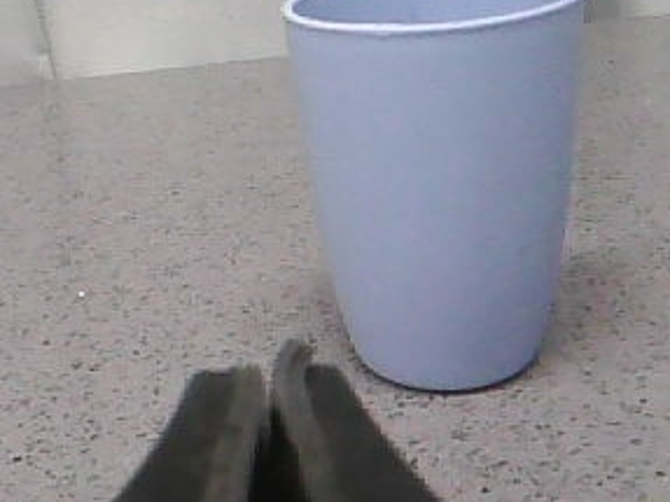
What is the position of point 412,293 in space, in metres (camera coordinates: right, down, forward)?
(0.020, 0.011, 0.300)

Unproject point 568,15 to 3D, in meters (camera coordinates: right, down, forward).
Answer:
(0.056, -0.057, 0.276)

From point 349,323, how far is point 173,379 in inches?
2.14

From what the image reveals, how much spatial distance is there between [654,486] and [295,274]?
15.7cm

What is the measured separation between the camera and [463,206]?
28.5 cm

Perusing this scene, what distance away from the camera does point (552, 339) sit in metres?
0.342

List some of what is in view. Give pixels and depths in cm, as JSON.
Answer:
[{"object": "blue cup", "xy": [437, 169], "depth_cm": 27.9}]

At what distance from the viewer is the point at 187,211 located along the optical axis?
46.0cm

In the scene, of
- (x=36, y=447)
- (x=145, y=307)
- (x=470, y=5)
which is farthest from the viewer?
(x=145, y=307)

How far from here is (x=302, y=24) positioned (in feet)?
0.919

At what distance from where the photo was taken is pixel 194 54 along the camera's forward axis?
0.682m

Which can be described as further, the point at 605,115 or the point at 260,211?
the point at 605,115

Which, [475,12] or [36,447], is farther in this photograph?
[475,12]

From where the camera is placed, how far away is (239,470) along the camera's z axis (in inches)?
3.82

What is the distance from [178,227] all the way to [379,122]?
0.182 metres

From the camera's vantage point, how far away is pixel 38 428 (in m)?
0.315

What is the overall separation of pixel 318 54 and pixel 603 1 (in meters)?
0.502

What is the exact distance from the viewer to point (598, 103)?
550 mm
